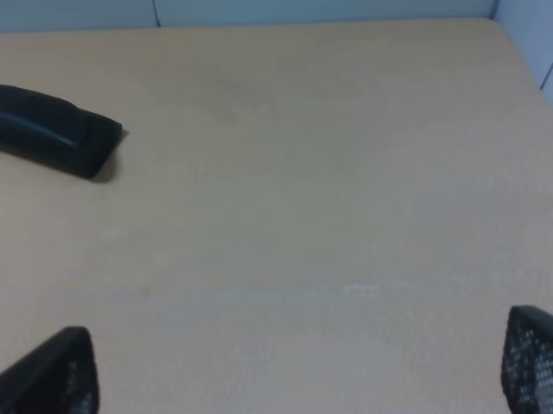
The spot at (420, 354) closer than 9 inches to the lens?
No.
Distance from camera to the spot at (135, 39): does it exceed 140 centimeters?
No.
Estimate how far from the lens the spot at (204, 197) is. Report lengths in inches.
19.3 inches.
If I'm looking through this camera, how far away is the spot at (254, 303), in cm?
41.8 centimeters.
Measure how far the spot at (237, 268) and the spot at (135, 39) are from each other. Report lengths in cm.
37.3 centimeters.
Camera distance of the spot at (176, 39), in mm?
664 millimeters.
